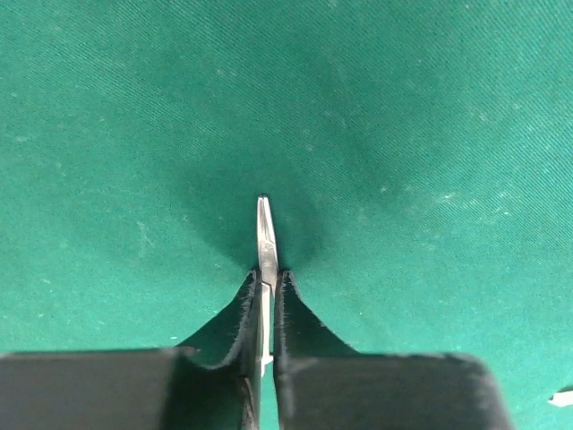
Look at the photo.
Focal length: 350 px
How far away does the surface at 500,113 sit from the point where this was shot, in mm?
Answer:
99 millimetres
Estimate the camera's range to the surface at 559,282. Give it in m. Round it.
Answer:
0.15 metres
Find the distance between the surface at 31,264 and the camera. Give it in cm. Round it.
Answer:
14 centimetres
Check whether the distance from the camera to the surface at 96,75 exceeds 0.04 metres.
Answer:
Yep
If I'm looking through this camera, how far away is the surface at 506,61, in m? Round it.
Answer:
0.09 metres
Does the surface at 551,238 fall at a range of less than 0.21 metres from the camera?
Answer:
Yep
